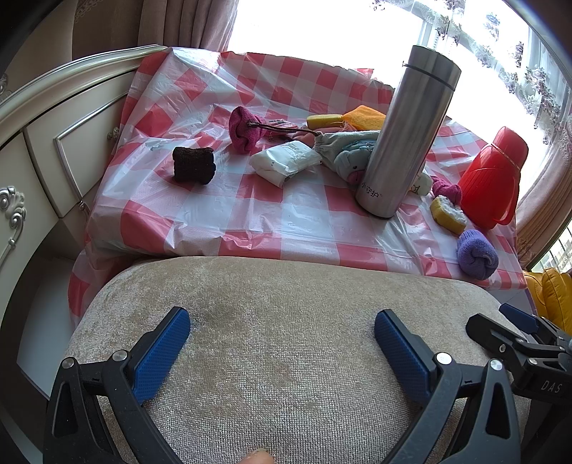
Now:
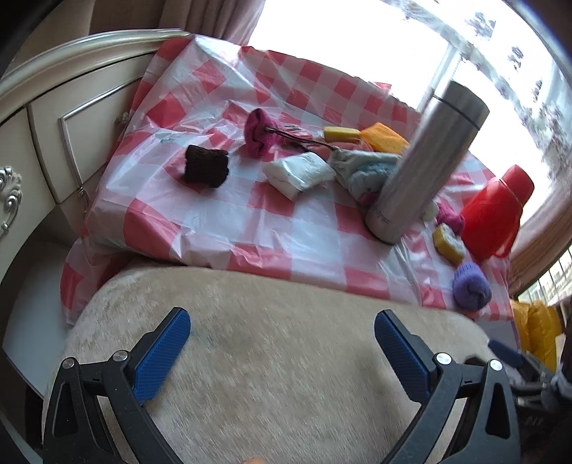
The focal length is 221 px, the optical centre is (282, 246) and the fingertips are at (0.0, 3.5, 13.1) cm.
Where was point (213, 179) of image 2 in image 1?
[201, 176]
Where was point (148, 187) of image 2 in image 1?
[141, 189]
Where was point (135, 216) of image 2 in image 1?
[130, 216]
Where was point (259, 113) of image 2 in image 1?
[240, 111]
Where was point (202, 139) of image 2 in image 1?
[190, 142]
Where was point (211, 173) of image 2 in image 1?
[199, 170]
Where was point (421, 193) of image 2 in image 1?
[405, 163]
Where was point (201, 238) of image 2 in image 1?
[193, 230]
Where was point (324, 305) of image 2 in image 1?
[317, 281]
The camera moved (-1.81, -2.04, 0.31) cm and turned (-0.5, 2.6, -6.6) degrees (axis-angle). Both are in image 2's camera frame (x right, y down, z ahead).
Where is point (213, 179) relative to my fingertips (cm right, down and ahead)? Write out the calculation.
In image 1: (201, 176)
Lens distortion: too large to triangulate
Estimated depth ≈ 23.1 cm
Right of the camera ≈ -7.8 cm
Down from the camera ≈ -7.5 cm
From the fingertips = (right, down, depth) − fingertips = (-7.8, -7.5, 23.1) − (0.0, 3.5, 13.1) = (-7.8, -11.0, 10.0) cm
If I closed now, would that point be between the fingertips? no
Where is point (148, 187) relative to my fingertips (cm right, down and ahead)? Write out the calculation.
In image 1: (141, 189)
Lens distortion: too large to triangulate
Estimated depth ≈ 18.6 cm
Right of the camera ≈ -13.4 cm
Down from the camera ≈ -5.9 cm
From the fingertips = (right, down, depth) − fingertips = (-13.4, -5.9, 18.6) − (0.0, 3.5, 13.1) = (-13.4, -9.4, 5.5) cm
If I closed now, would that point be between the fingertips? no
